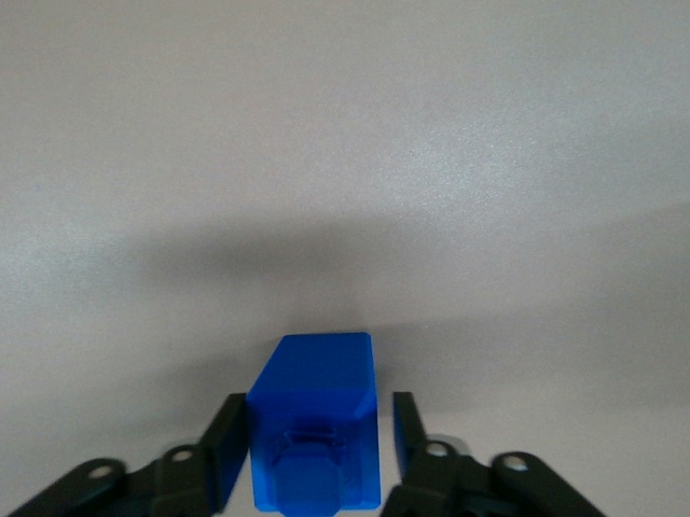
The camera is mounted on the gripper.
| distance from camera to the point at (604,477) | 0.21 m |
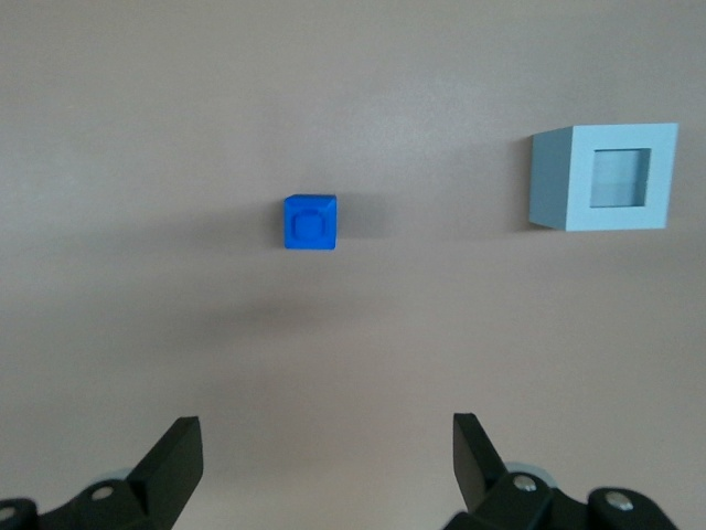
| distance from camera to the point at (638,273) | 0.47 m |
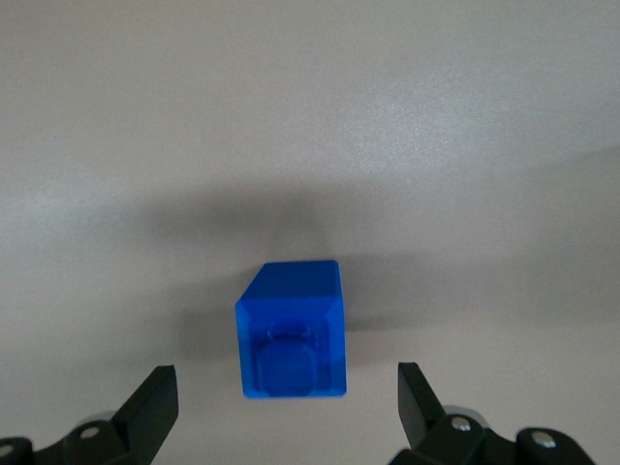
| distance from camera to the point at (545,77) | 0.20 m |
